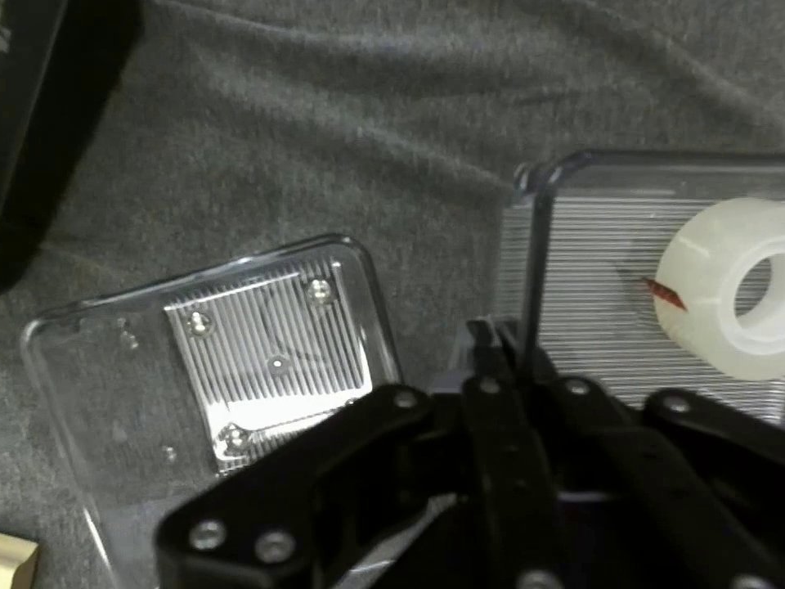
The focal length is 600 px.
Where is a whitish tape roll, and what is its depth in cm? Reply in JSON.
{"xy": [760, 344], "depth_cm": 19.6}
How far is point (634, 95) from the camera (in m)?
0.245
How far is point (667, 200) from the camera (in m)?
0.200
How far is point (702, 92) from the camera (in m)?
0.245
